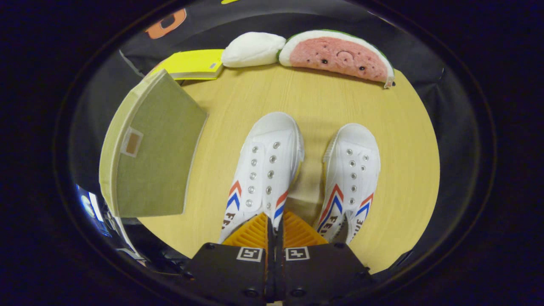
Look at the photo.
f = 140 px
Which has the lower depth value, the spot at x=160, y=140 or the spot at x=317, y=63?
a: the spot at x=160, y=140
b: the spot at x=317, y=63
a: the spot at x=160, y=140
Estimate, in the real 3D scene, the distance from the spot at x=160, y=140 to the spot at x=317, y=63.
a: 0.08 m
b: 0.36 m
c: 0.17 m
b: 0.36 m
Depth order question: does the spot at x=197, y=231 come after the spot at x=276, y=217 going away from the camera?
a: No
b: Yes
b: Yes
